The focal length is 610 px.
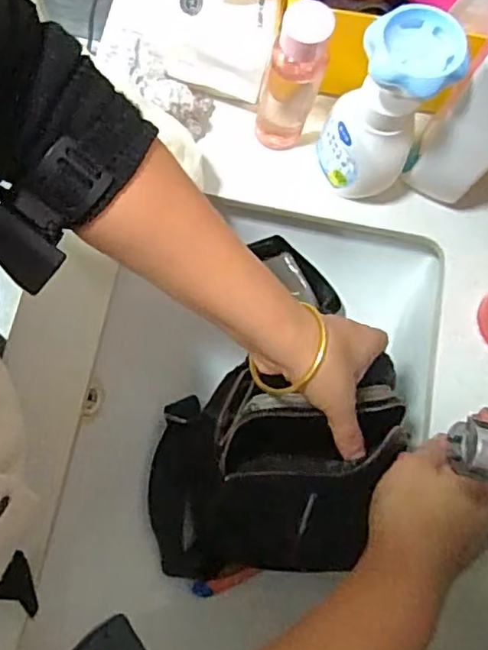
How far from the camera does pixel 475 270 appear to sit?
58.6 centimetres

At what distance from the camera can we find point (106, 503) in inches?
24.37

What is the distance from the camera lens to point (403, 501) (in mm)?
375

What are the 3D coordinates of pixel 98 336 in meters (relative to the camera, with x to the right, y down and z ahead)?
(-0.131, 0.006, 0.533)

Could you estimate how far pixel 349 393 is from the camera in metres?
0.419

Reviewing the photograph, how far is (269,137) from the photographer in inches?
23.29

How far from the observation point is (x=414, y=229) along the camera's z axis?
592 millimetres

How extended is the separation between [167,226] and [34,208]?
7.4 centimetres

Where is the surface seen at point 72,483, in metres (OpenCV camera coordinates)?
(-0.176, 0.153, 0.619)

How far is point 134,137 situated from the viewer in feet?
1.049

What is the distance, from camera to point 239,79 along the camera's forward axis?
547mm

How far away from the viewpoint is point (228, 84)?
0.556 meters

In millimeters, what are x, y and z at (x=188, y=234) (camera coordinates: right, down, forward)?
(-33, -54, 343)

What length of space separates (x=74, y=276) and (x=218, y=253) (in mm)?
221
